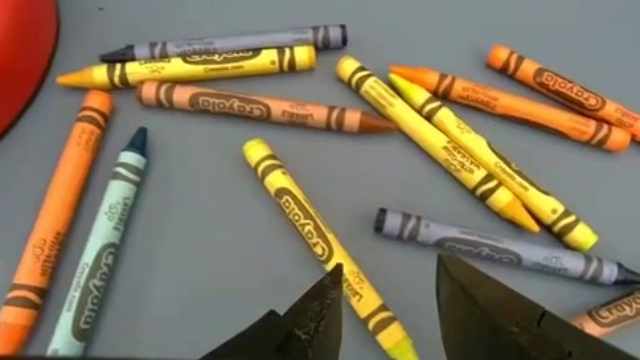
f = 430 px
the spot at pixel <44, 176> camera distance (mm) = 145
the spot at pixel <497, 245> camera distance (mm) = 135
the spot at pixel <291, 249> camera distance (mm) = 137
